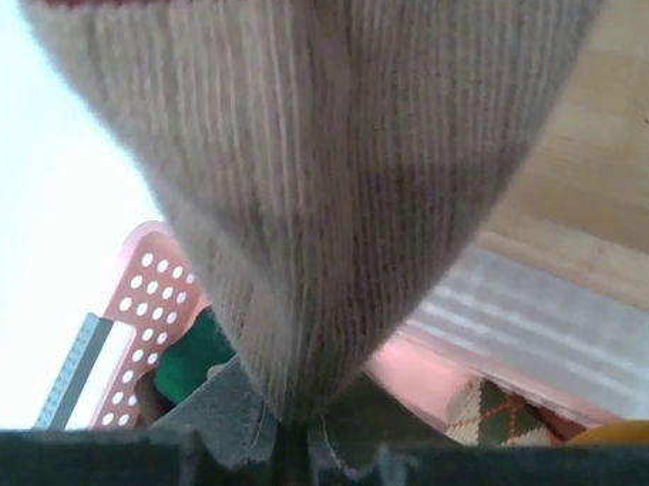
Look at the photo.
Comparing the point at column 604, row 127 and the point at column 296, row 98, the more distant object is the point at column 604, row 127.
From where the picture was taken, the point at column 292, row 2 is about 7.4 centimeters away.
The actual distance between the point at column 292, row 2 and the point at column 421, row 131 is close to 2.5 centimeters.
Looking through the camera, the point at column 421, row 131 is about 8.6 centimeters away.
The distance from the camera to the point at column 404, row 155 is 8.7 centimeters.
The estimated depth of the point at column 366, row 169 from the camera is 8.7 centimeters.
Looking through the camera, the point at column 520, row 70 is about 8.5 centimeters away.
